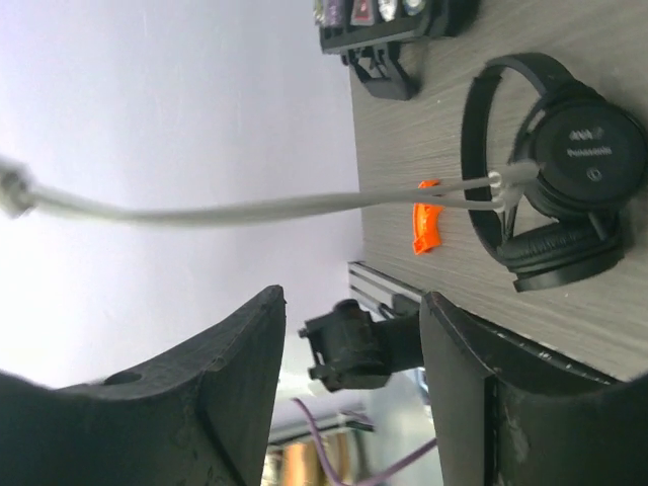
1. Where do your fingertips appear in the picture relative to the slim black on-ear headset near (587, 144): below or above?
In the picture, the fingertips are below the slim black on-ear headset near (587, 144).
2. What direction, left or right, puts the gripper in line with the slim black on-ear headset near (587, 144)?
Confirmed: right.
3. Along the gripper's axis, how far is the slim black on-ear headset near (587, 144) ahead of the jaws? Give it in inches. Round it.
Approx. 5 inches.
